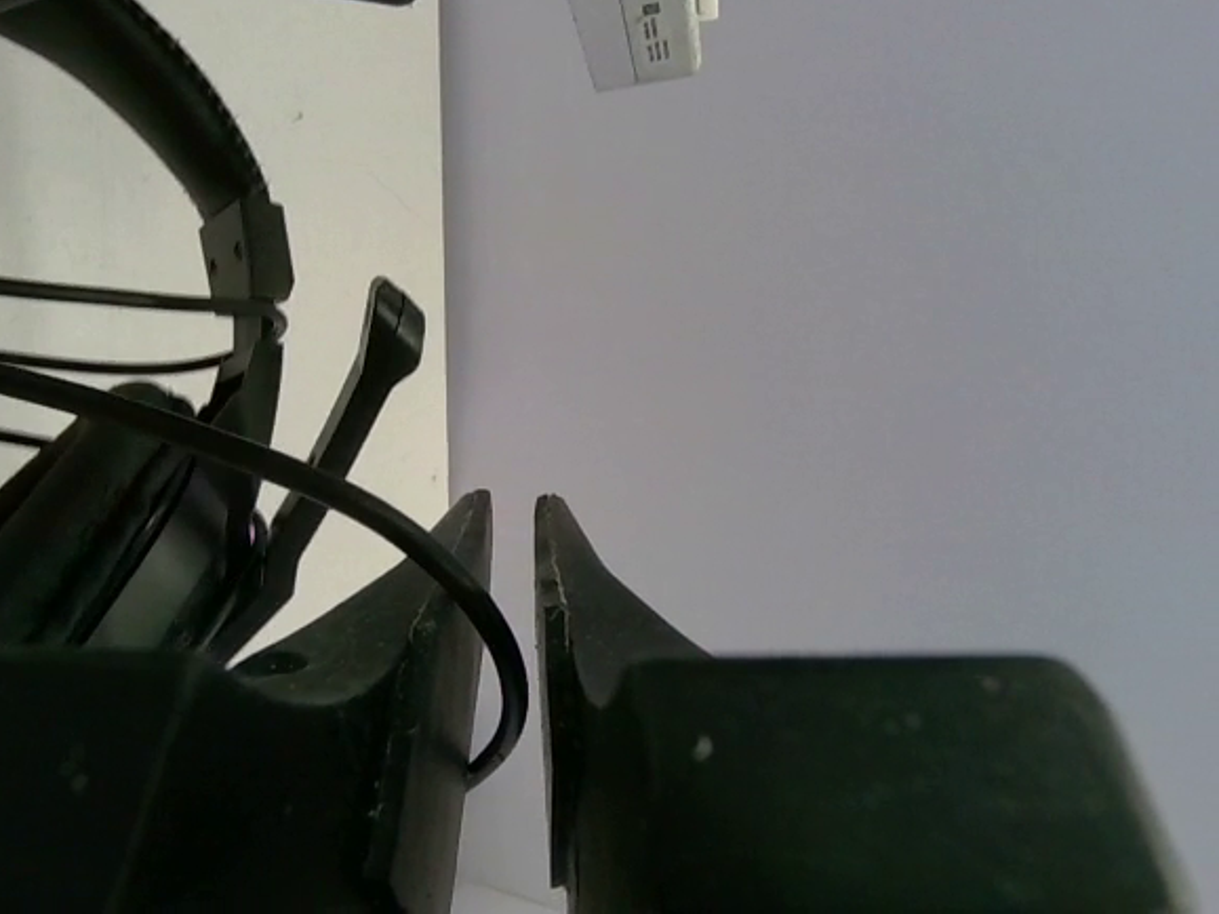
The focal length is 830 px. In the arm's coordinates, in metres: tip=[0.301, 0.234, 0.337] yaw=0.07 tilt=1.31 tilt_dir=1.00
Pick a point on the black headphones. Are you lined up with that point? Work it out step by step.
Black headphones: at (127, 540)
Spot straight below the gripper: (227, 494)
Gap right in the picture ≈ -0.024 m
Gap up in the picture ≈ -0.006 m
Picture right, in the arm's axes = (cos(yaw), sin(yaw)) = (cos(0.07), sin(0.07)) = (0.998, 0.070)
Picture up, in the arm's axes = (-sin(yaw), cos(yaw)) = (-0.070, 0.998)
Move = gap right × picture right + gap up × picture up = -0.024 × (0.998, 0.070) + (-0.006) × (-0.070, 0.998) = (-0.024, -0.008) m
Target = tip + move = (0.301, 0.234) + (-0.024, -0.008) = (0.277, 0.226) m
Length of the move = √((-0.024)² + (-0.008)²) = 0.025 m
Lined up (within 0.02 m)? 0.025 ≥ 0.02, so no
